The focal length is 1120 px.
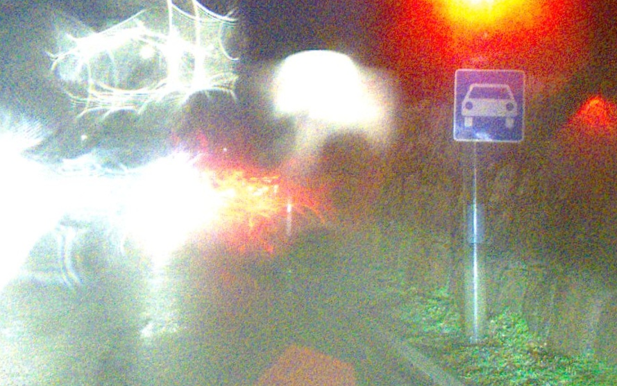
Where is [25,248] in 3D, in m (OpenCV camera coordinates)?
(-6.48, 1.21, 25.25)

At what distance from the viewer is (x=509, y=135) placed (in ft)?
32.6

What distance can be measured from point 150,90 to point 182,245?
9488 mm

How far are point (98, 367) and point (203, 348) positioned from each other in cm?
136

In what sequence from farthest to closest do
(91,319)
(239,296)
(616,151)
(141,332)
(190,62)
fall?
(190,62) → (239,296) → (91,319) → (141,332) → (616,151)

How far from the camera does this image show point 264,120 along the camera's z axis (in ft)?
80.3

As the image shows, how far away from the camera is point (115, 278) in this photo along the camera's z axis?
1779 cm

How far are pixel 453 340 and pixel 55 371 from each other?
3524 mm

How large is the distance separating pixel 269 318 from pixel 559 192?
169 inches

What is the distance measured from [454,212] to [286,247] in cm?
1503

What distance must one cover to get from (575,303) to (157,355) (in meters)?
3.63

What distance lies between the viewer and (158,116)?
70.0 metres

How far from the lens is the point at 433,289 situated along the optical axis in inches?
533

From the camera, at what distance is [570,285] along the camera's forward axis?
959 centimetres

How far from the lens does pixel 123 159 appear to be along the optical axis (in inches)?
2746

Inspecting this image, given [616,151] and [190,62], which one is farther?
[190,62]

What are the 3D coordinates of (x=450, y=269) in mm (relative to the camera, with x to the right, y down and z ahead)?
(1233, 636, 9948)

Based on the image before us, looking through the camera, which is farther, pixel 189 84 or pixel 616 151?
pixel 189 84

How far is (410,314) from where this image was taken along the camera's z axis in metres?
11.9

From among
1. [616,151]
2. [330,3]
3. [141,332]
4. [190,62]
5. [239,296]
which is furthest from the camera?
[190,62]

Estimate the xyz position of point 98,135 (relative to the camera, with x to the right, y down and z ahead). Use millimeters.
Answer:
(-13128, -3428, 69457)

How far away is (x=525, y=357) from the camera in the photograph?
917 cm

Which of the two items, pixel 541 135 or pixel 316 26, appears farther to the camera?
pixel 316 26
